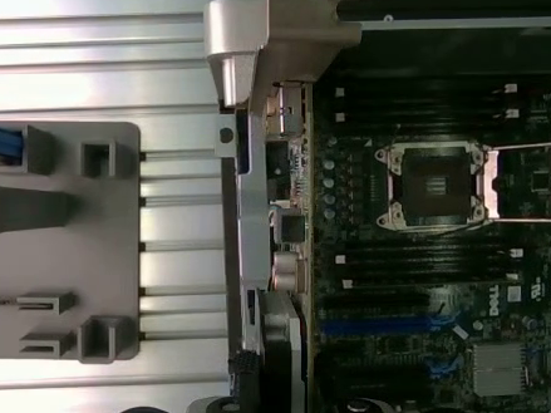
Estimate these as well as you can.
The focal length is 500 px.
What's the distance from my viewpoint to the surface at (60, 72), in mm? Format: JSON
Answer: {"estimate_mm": 431}
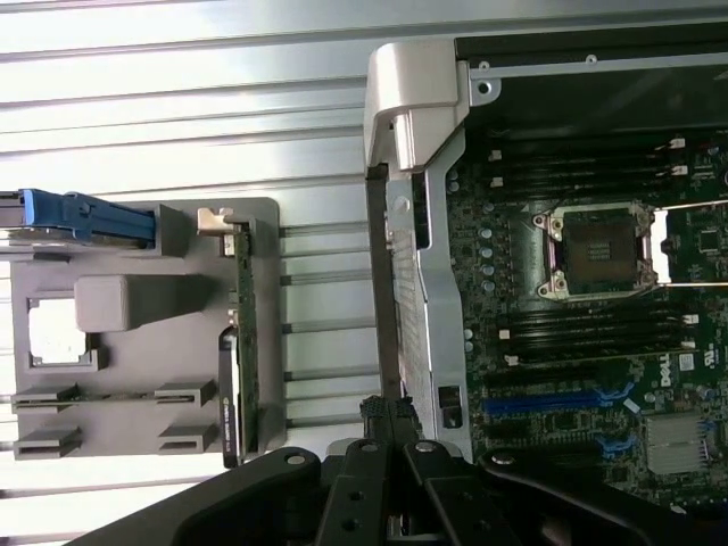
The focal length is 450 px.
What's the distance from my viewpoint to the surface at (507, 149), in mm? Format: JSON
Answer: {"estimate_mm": 346}
